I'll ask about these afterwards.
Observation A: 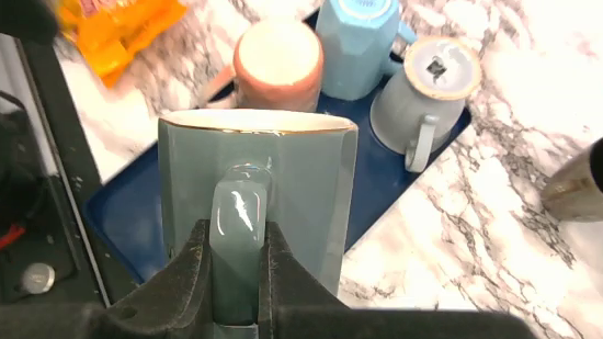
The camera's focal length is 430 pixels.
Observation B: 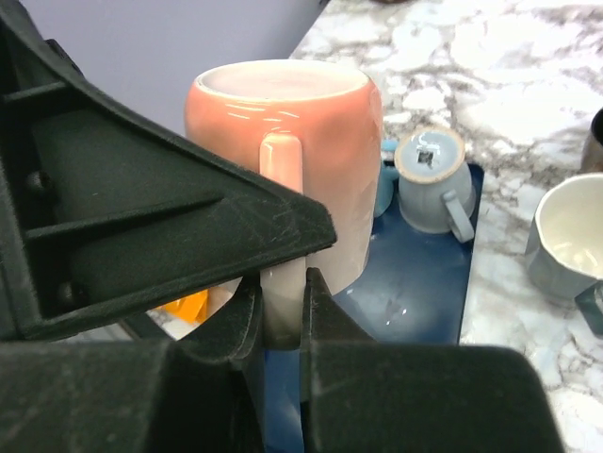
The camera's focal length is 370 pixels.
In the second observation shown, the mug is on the right.
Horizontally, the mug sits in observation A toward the right.
